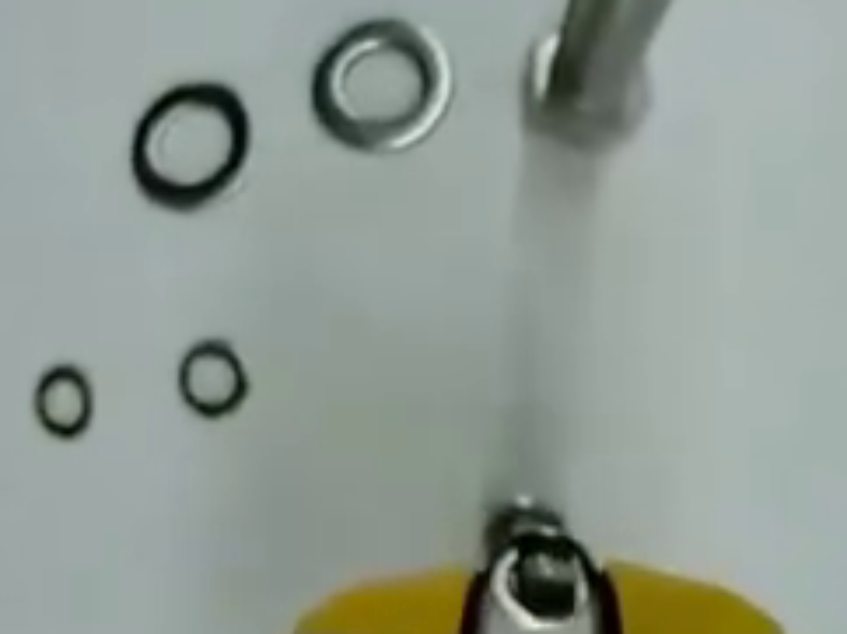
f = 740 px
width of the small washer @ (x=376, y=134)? 3.7 cm
